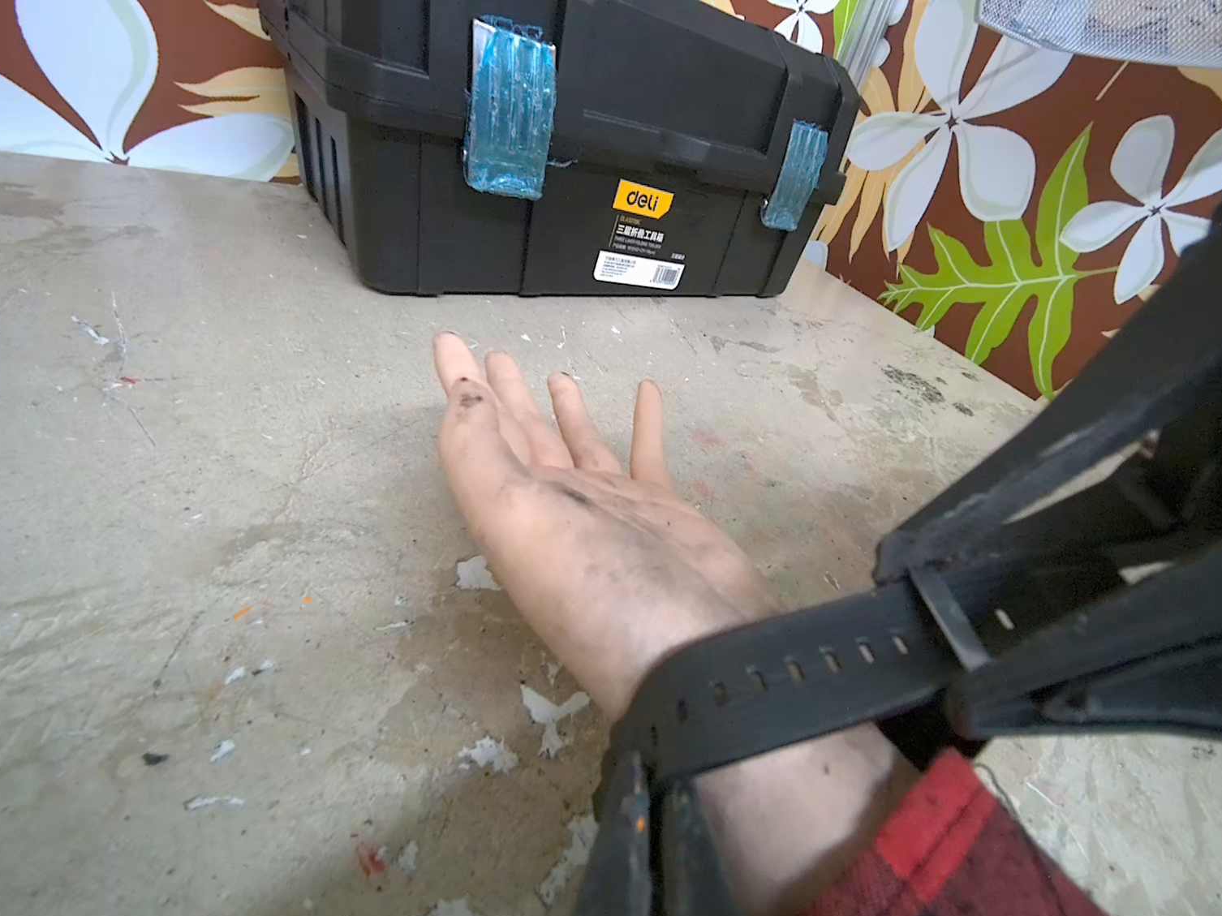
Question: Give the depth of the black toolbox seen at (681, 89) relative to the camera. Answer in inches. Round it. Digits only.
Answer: 14

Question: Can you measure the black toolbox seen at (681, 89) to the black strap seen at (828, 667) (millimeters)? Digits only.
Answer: 376

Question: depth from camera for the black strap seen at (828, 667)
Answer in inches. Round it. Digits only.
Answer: 4

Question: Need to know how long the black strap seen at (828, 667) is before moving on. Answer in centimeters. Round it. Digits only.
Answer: 6

